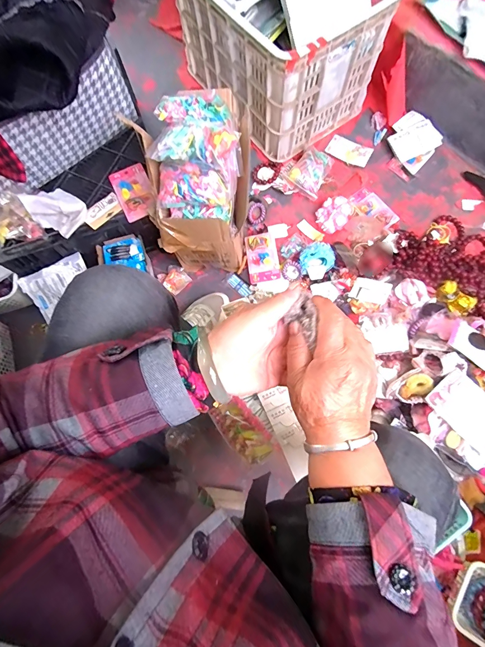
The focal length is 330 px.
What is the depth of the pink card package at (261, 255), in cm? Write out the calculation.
Opposite edges: (258, 234), (266, 282)
Actual size ≈ 12.7 cm
Size in the image = √((266 − 258)² + (282 − 234)²) = 49 px
Distance from the camera = focal length × actual size ÷ size in the image = 330 × 12.7 ÷ 49 = 85.5 cm
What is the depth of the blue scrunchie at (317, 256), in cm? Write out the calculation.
Opposite edges: (298, 258), (335, 258)
Actual size ≈ 9.5 cm
Size in the image = 335 − 298 = 37 px
Distance from the camera = focal length × actual size ÷ size in the image = 330 × 9.5 ÷ 37 = 84.7 cm
